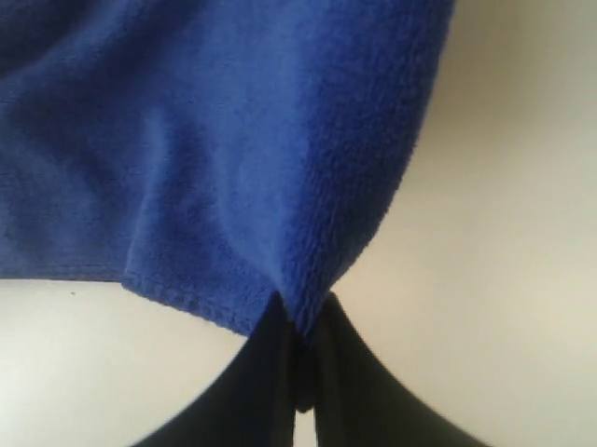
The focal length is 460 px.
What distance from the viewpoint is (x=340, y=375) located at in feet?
0.256

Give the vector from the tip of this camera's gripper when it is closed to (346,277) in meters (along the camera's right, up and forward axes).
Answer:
(0.021, -0.003, 0.092)

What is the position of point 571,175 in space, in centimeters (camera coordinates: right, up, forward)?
(11.1, 1.1, 18.8)

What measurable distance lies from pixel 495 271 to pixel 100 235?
7.00 inches

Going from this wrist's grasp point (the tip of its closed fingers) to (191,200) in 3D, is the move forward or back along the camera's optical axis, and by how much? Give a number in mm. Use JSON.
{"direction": "forward", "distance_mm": 74}

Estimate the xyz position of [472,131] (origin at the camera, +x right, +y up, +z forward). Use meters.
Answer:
(0.072, 0.029, 0.189)

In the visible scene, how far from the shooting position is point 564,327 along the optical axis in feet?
0.666

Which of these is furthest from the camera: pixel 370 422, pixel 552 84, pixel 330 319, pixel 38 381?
pixel 38 381

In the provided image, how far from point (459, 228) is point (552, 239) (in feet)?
0.124

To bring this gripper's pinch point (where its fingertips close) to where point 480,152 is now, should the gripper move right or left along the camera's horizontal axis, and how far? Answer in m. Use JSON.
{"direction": "right", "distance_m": 0.074}

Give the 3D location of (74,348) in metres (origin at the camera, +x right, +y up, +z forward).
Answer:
(-0.116, -0.076, 0.242)

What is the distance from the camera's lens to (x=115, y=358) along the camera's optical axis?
0.788ft

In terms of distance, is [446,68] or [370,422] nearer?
[370,422]

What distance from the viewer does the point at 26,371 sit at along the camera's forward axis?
25.0 centimetres

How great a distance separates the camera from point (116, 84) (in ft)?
0.644

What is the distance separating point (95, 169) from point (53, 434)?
160mm

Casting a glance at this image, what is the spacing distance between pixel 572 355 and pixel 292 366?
0.571ft

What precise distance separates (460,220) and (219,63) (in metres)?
0.119

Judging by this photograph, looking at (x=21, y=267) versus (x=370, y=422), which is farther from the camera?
(x=21, y=267)

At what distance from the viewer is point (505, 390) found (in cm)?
21.4

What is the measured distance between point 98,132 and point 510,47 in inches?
6.86

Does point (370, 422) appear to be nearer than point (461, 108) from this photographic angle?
Yes

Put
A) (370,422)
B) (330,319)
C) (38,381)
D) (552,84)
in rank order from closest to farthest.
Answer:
(370,422) < (330,319) < (552,84) < (38,381)

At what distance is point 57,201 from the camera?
8.33 inches

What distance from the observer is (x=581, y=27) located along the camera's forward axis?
6.85 inches

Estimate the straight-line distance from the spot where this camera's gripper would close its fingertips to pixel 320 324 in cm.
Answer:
2.4

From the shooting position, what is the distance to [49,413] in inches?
10.04
